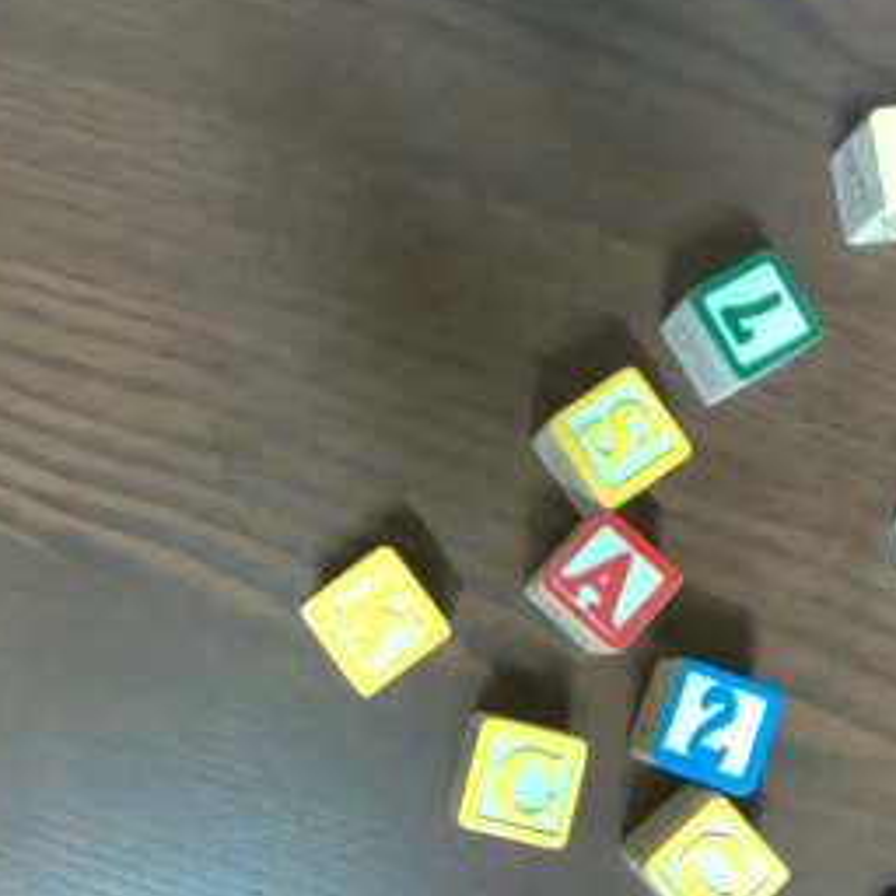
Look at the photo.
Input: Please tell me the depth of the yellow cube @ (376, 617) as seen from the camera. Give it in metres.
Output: 0.305 metres
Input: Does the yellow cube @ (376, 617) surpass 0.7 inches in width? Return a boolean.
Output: True
